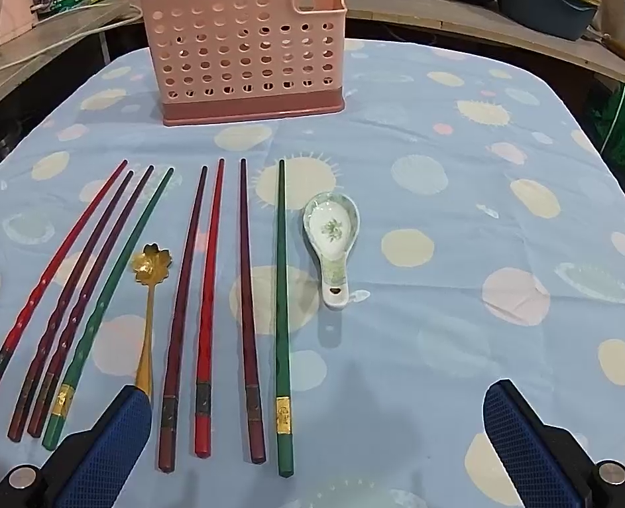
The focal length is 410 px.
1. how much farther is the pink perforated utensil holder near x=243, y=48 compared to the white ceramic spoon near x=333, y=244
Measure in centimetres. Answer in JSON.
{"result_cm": 6.8}
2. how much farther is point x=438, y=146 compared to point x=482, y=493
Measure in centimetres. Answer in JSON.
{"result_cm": 18.9}
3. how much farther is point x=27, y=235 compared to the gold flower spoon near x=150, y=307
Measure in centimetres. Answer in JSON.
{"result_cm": 4.5}
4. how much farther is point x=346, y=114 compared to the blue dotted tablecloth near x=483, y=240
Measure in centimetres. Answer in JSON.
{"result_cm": 11.5}
